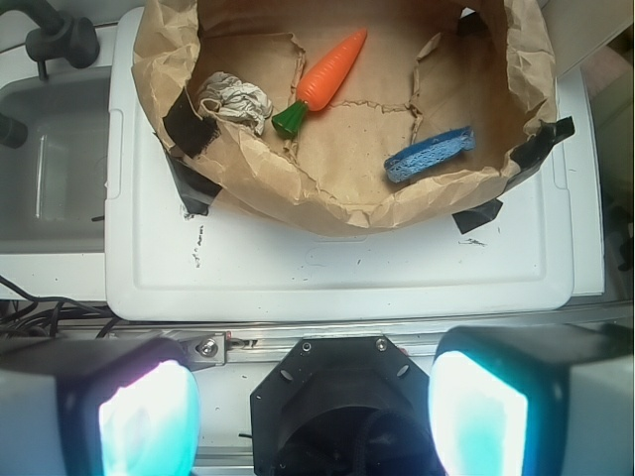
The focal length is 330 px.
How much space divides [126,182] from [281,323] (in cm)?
18.4

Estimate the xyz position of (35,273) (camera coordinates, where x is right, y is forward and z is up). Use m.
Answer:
(-0.248, 0.287, -0.028)

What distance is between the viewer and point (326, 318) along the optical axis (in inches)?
10.77

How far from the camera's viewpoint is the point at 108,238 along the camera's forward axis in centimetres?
28.1

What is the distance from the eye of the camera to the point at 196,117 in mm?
160

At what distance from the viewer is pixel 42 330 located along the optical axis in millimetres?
286

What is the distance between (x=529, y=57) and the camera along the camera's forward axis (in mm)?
181

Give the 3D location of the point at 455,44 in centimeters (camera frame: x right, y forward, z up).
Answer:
(13.7, 27.8, 17.7)

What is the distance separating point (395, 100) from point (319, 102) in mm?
72

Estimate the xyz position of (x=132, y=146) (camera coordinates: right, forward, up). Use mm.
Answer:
(-151, 286, 86)

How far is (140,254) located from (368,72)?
257mm

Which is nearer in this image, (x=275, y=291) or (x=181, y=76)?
(x=181, y=76)

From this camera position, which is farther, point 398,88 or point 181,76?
point 398,88

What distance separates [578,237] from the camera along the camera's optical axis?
10.82 inches

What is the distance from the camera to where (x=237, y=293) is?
277 millimetres

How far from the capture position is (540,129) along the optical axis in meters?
0.16

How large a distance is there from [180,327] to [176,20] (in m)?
0.23

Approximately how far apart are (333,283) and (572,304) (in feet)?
0.70

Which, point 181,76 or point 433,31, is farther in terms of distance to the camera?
point 433,31

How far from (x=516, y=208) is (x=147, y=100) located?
0.29 meters

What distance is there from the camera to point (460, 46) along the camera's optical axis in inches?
10.90
